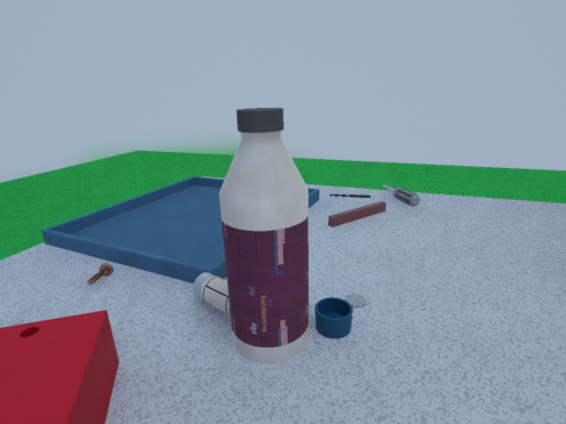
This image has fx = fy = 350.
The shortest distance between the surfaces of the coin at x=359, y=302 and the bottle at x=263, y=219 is 0.049 meters.
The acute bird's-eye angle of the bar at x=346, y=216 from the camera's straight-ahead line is 57°.
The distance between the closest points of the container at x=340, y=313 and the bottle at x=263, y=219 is 0.007 meters.
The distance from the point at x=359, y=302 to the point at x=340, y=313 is 0.029 meters.
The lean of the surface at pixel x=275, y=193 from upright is 27°.
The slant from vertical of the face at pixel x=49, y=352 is 90°.
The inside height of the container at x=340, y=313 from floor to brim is 0.014 meters.
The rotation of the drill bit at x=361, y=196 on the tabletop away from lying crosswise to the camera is 12°.
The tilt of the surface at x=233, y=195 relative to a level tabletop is 63°.
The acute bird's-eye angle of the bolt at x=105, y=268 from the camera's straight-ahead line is 10°.
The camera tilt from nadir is 70°.
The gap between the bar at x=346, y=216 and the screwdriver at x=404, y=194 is 0.046 meters.
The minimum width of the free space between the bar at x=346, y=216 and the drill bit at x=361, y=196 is 0.060 meters.
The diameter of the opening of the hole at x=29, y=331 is 0.010 meters.
